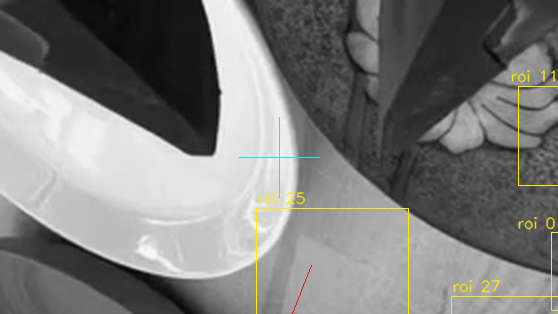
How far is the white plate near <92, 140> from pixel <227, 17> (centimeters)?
Approximately 14.5 cm.
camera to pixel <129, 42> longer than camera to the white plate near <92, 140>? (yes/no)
No.
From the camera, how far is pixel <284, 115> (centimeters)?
Approximately 24.5 cm.
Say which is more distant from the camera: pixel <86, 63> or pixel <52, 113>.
Pixel <52, 113>.
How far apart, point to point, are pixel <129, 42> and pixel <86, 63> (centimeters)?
Approximately 0.5 cm.
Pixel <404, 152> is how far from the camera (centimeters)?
Approximately 24.1 cm.
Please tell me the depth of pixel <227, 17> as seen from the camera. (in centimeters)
Approximately 25.3 cm.
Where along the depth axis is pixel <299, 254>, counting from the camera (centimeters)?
Approximately 35.2 cm.
